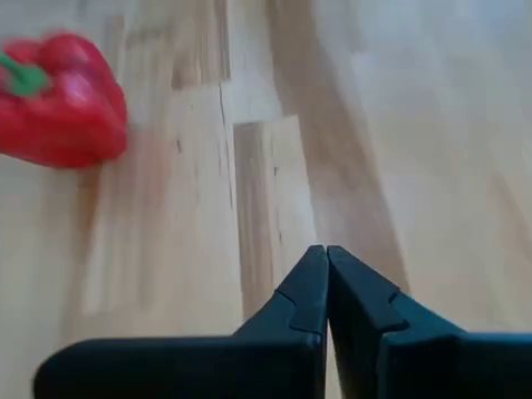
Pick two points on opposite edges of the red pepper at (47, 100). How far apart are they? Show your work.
Actual span ≈ 7.0 cm
Edge pixels: (47, 38), (47, 165)
Span in the image = 165 − 38 = 127 px
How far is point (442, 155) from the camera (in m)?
0.221
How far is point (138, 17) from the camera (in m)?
0.301
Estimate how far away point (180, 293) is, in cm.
19.6
